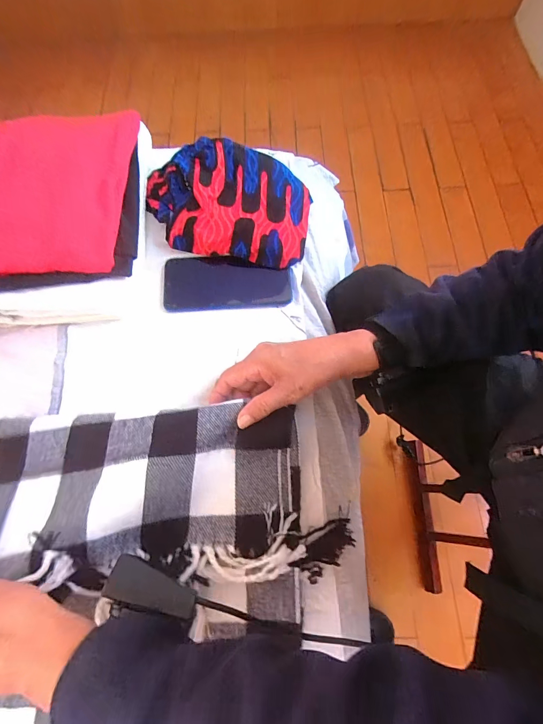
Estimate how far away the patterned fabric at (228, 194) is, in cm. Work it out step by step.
Edges: (145, 203), (311, 203)
Real size across the line of sight: about 22.3 cm
Size in the image = 311 - 145 = 166 px
Focal length: about 350 px
Depth = focal length * real size / size in the image = 350 * 22.3 / 166 = 47.0 cm
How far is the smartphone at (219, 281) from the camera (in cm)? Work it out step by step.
Edges: (163, 284), (291, 284)
Real size across the line of sight: about 16.7 cm
Size in the image = 291 - 163 = 128 px
Depth = focal length * real size / size in the image = 350 * 16.7 / 128 = 45.7 cm
